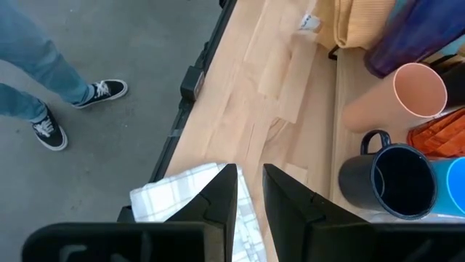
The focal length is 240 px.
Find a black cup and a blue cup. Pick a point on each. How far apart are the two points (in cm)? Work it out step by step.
Black cup: at (386, 177), depth ~ 40.3 cm
Blue cup: at (449, 168), depth ~ 33.0 cm
Gap across the image ~ 4.9 cm
Depth gap = 40.3 - 33.0 = 7.3 cm
Distance = sqrt(gap across the image**2 + depth gap**2) = sqrt(4.9**2 + 7.3**2) = 8.8 cm
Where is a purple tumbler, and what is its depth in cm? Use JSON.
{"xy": [426, 25], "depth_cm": 30.5}
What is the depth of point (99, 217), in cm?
112.3
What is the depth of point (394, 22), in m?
0.35
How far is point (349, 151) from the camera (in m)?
0.42
